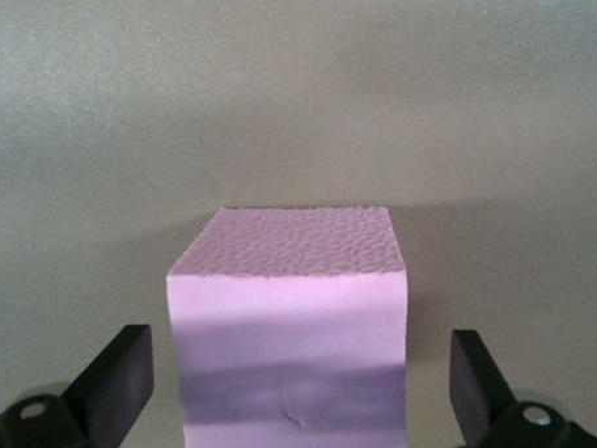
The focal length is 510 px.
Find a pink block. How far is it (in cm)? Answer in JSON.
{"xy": [287, 300], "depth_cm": 12.2}
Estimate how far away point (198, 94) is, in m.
0.171
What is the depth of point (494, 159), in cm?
17.3
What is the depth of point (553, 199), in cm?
17.6
